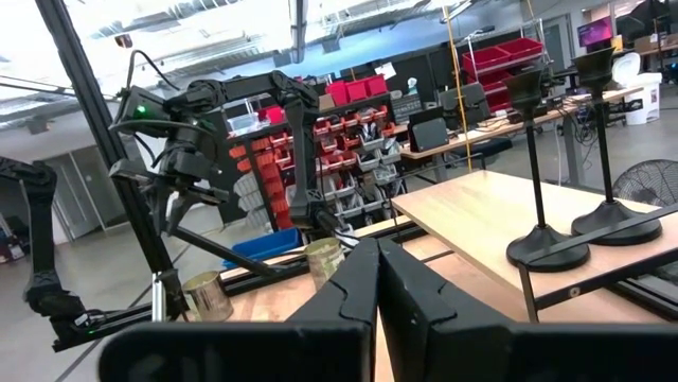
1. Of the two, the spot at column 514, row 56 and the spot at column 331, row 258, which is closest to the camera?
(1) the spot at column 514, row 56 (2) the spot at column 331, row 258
2
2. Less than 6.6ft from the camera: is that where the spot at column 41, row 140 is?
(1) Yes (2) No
2
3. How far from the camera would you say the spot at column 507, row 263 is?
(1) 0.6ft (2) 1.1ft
2
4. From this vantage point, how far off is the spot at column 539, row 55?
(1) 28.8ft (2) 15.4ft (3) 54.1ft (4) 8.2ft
2
